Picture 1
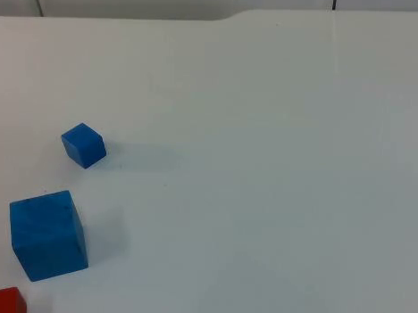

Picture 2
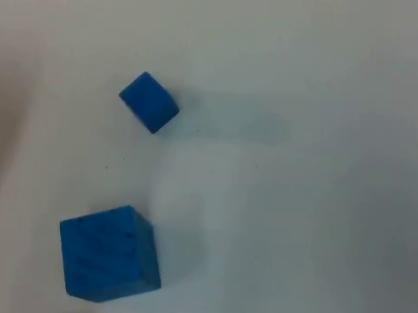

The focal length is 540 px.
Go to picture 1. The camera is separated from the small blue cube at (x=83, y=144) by 0.53 m.
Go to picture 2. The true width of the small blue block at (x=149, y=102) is 0.04 m.
